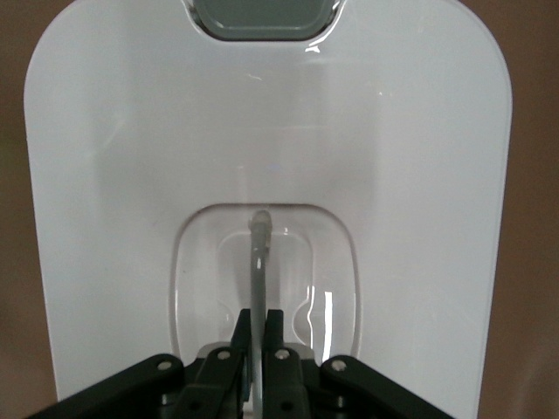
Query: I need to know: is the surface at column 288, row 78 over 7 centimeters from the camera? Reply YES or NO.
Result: YES.
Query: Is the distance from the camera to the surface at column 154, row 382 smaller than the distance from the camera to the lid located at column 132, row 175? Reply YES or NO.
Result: YES.
